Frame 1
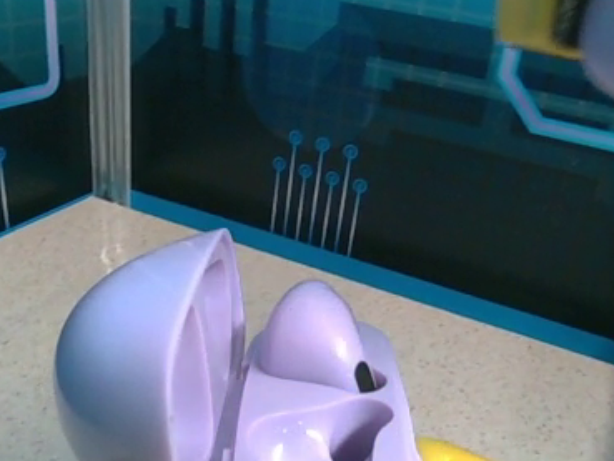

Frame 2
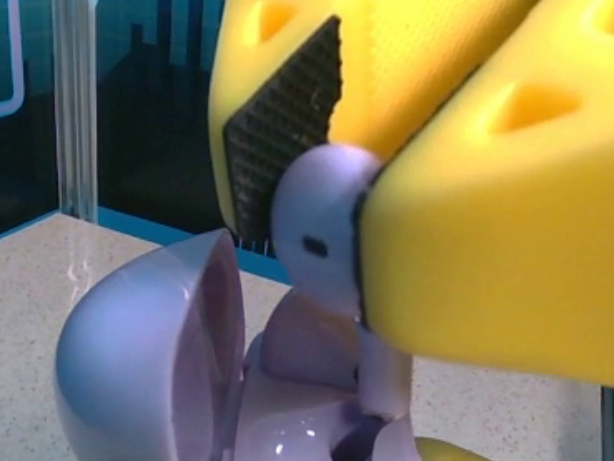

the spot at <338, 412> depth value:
7.1 centimetres.
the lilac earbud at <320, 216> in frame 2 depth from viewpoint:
5.3 centimetres.
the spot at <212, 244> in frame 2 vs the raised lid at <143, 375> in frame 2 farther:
The spot at <212, 244> in frame 2.
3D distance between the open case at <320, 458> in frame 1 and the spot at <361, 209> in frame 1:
72.6 centimetres.
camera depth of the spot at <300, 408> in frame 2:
7.0 centimetres.
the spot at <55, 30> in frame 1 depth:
78.1 centimetres.
